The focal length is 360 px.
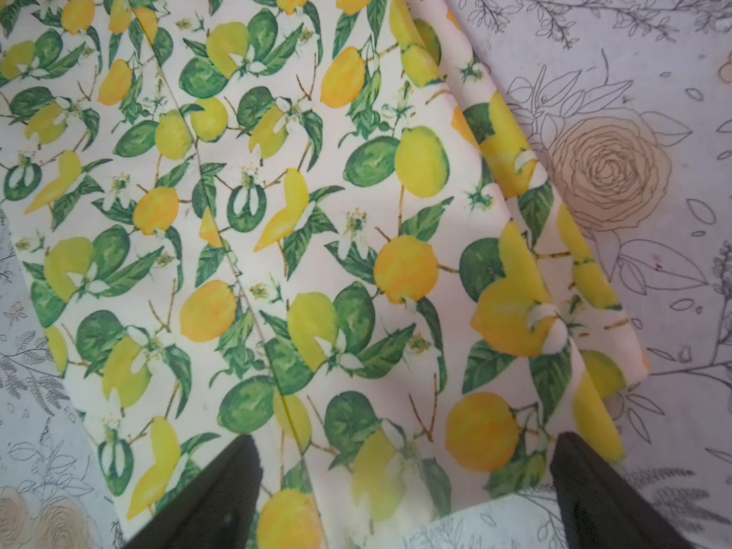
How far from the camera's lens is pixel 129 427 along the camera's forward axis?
0.184 m

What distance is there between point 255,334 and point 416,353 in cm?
7.1

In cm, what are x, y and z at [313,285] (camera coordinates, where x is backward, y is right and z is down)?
(-15.2, -2.1, 0.3)

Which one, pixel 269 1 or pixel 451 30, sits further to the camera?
pixel 269 1

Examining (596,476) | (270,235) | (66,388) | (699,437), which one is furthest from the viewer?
(66,388)

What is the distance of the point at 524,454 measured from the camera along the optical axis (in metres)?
0.117

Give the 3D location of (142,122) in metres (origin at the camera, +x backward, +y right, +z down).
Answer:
(-0.199, -0.114, -0.074)

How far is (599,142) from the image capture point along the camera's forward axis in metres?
0.119

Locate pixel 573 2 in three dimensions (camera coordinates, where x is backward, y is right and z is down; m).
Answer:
(-0.124, 0.079, -0.096)

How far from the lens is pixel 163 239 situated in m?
0.188

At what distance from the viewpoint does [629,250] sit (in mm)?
115

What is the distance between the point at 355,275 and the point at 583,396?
0.285 feet

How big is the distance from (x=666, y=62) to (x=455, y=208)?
0.088 meters

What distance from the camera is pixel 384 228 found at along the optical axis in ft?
0.459

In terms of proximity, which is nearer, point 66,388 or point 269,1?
point 269,1

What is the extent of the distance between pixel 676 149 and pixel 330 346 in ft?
0.459

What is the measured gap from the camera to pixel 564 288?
0.117m

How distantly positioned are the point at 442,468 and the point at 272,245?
10.6cm

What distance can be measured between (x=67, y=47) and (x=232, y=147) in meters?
0.139

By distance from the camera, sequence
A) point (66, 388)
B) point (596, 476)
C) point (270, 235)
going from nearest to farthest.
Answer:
point (596, 476), point (270, 235), point (66, 388)

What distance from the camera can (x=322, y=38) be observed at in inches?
6.23

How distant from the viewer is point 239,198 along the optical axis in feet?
0.561
